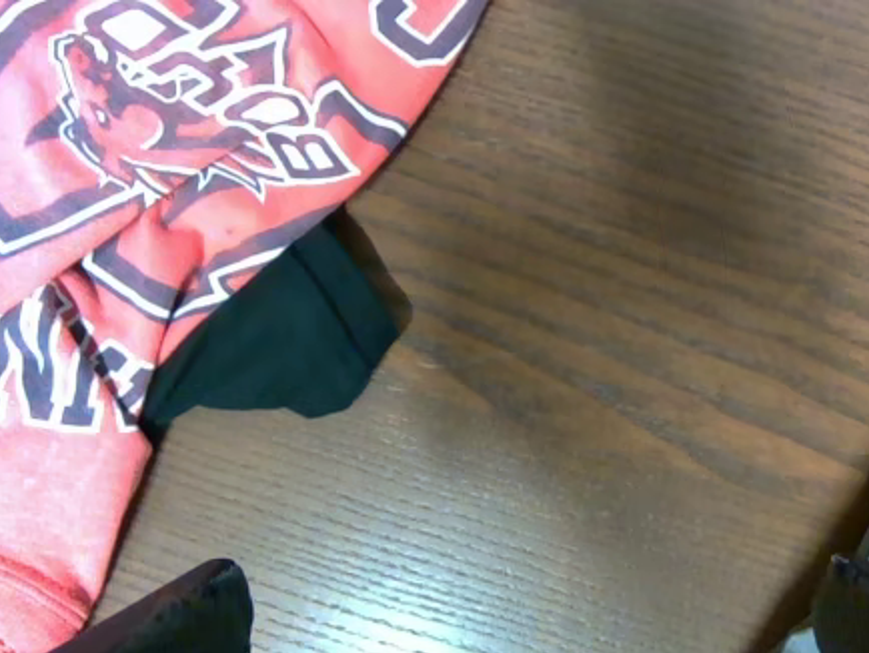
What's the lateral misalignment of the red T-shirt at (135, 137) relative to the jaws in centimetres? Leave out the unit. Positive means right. -11.8
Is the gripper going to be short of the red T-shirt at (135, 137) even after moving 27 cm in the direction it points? No.
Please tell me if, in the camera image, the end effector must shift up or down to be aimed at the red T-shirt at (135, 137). up
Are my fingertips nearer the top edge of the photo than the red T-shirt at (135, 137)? No.
